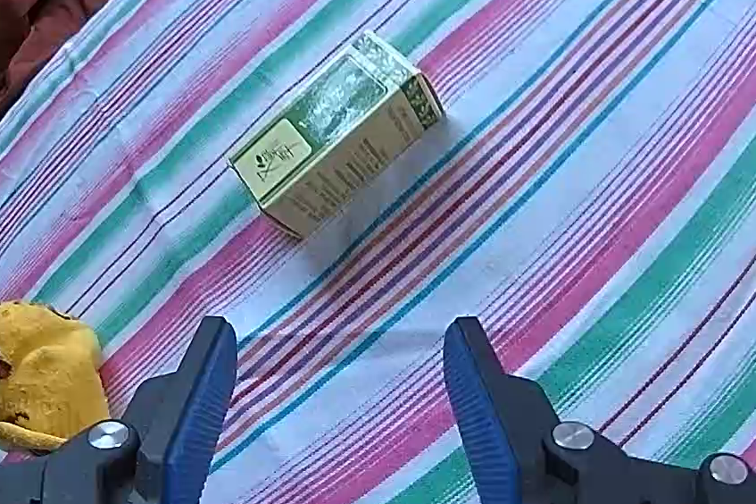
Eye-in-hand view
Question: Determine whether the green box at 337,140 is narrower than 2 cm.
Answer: no

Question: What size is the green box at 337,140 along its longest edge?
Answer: It comes to about 6.9 cm.

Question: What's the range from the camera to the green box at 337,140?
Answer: Maybe 17.9 cm.

